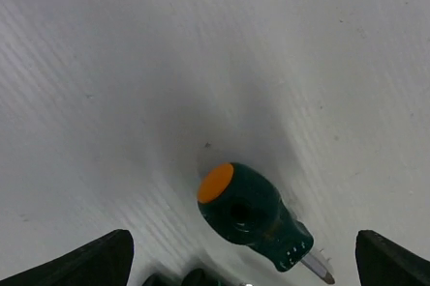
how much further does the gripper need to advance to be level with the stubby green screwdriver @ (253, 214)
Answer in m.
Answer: 0.015 metres
